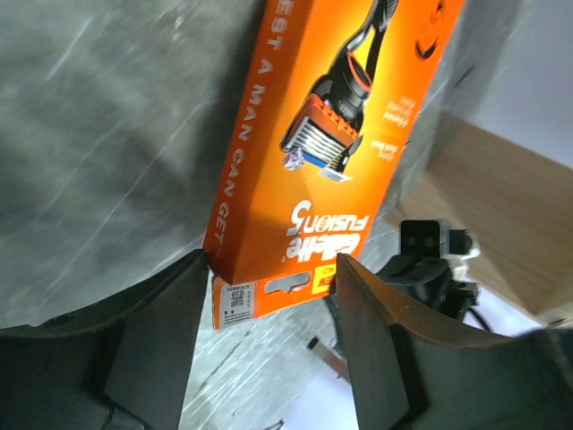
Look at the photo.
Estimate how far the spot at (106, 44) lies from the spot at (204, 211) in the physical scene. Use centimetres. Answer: 9.1 centimeters
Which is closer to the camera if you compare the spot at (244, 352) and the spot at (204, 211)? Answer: the spot at (204, 211)
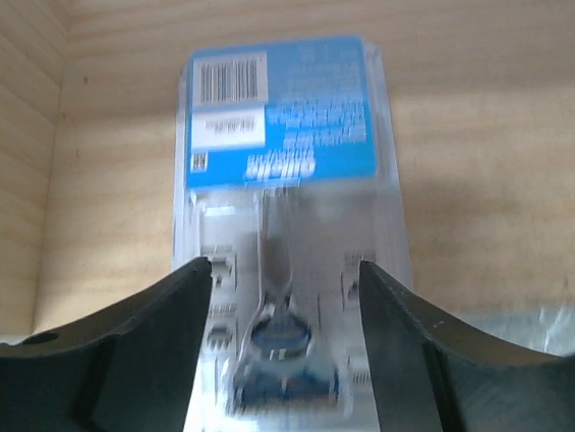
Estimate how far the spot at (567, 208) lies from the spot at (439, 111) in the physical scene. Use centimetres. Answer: 7.1 centimeters
